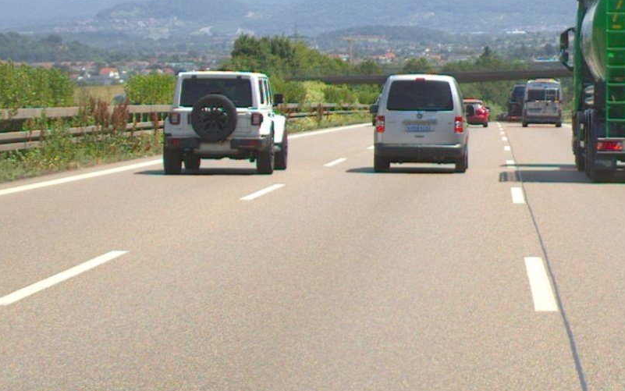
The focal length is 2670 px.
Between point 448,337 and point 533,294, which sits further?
point 533,294

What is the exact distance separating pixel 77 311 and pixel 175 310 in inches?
25.6

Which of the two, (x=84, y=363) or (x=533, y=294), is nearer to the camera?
(x=84, y=363)

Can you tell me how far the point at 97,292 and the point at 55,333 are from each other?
3072 mm

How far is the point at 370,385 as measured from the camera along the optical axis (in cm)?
1328

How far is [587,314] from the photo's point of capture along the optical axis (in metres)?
17.3

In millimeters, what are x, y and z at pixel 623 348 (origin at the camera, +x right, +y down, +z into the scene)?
(1763, 861, 15120)

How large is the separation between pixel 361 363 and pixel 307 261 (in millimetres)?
7940

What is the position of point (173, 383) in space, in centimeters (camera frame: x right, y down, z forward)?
(-68, 92, 1329)

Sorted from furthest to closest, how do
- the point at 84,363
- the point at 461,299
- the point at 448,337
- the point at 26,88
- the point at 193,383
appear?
the point at 26,88 > the point at 461,299 > the point at 448,337 > the point at 84,363 > the point at 193,383

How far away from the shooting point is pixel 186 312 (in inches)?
682

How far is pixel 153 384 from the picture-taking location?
13.3 meters

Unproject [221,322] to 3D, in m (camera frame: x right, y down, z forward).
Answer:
(-0.56, 0.78, 16.62)

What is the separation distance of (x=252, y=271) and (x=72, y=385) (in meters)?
7.97

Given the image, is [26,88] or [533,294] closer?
[533,294]

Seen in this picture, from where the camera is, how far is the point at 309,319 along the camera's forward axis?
16869mm

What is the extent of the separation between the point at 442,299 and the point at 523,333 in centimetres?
230

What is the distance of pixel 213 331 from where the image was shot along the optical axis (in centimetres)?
1605

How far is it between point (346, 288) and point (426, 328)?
9.87ft

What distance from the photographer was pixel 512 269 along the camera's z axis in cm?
2127

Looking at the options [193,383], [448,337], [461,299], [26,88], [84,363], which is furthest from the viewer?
[26,88]

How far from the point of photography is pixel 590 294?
747 inches

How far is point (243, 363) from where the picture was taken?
14300mm
